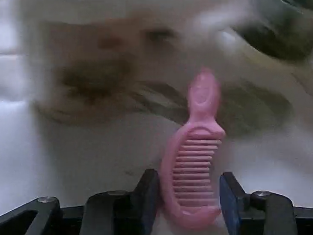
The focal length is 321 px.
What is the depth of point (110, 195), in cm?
9.5
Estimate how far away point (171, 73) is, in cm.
21.5
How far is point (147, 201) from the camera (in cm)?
10.4
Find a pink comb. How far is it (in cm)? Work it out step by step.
Position in the image: (194, 158)
Edges: (166, 147), (217, 150)
Span in pixels = sqrt((217 - 166)**2 + (150 - 147)**2) = 51 px
Real span ~ 2.5 cm
Depth = focal length * real span / span in pixels = 321 * 2.5 / 51 = 15.7 cm
